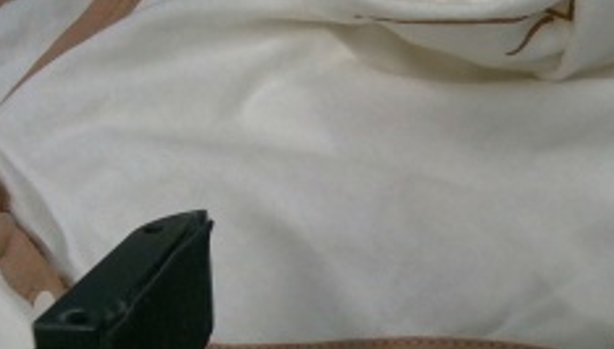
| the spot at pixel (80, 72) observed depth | 0.187 m. |
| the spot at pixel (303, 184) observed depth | 0.149 m. |
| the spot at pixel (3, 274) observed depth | 0.151 m. |
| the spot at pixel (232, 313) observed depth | 0.136 m. |
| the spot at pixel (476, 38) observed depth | 0.139 m. |
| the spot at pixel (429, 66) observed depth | 0.159 m. |
